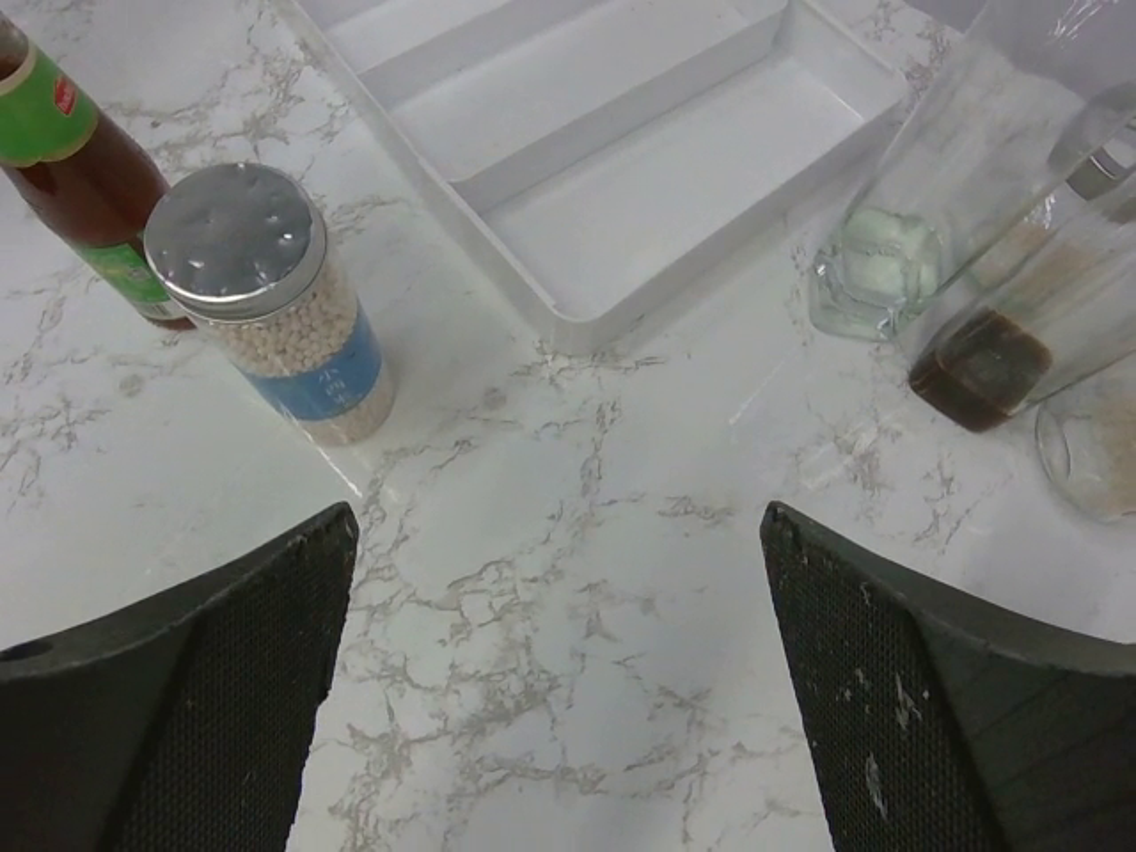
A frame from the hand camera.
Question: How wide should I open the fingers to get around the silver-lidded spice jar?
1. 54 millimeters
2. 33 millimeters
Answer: 1

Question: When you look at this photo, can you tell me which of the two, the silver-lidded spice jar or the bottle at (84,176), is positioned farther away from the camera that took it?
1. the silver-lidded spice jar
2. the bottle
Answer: 2

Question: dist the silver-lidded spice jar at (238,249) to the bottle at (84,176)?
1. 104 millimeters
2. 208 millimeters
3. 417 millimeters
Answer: 1

